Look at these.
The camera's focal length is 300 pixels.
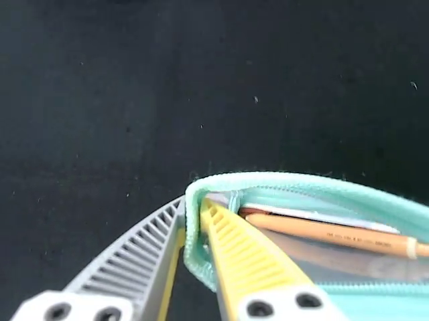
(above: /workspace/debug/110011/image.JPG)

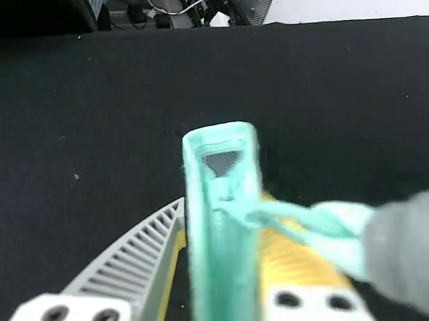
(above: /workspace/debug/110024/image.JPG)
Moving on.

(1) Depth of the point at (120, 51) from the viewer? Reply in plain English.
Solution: Roughly 39.3 centimetres.
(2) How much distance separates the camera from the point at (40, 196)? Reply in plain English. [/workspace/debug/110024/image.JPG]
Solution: Depth: 29.1 centimetres.
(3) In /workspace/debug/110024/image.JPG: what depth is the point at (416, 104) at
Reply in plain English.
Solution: About 42.2 centimetres from the camera.
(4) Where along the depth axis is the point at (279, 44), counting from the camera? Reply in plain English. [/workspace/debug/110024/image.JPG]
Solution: It's 44.2 centimetres away.
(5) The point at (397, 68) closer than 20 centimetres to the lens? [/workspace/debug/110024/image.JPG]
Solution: no
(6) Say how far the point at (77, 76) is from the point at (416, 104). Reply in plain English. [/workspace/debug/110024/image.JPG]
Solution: I'd say 44.8 centimetres.
